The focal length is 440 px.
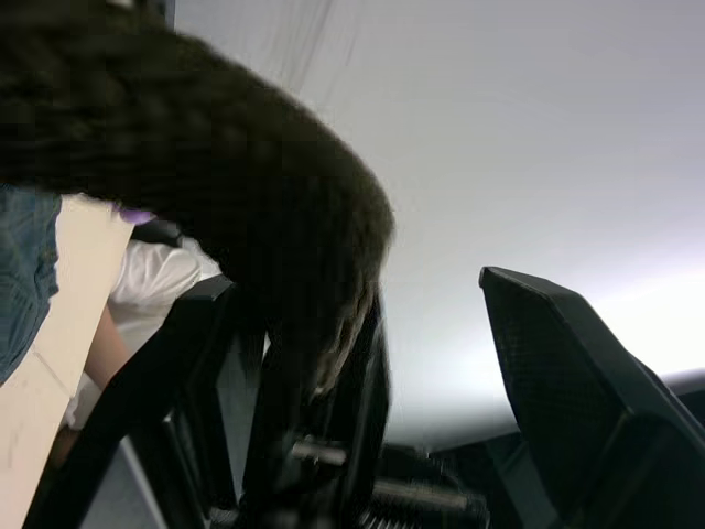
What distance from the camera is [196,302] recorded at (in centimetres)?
6.9

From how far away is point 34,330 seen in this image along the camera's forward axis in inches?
10.72

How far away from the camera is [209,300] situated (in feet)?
0.227

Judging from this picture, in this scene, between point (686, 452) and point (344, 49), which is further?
point (344, 49)

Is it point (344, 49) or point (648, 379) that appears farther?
point (344, 49)

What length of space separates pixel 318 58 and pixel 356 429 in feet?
1.967

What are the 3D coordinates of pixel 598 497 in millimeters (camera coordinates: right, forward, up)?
(35, 61, -33)

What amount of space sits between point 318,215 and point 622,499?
0.060 meters

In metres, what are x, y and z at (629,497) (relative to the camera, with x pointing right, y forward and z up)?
(0.038, 0.058, -0.032)

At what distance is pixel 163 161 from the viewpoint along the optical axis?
6.6cm

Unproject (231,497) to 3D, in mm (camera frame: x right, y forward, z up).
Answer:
(-20, 71, -39)

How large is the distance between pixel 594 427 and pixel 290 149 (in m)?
0.062

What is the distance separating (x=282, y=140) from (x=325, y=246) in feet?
0.060

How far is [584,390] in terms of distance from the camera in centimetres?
6.3

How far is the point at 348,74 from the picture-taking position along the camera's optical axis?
632 mm

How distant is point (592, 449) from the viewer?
0.205 feet

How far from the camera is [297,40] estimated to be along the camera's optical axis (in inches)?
23.53

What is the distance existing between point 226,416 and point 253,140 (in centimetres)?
4.3

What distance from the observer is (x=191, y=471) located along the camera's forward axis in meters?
0.061

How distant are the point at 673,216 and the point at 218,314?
99.0 cm
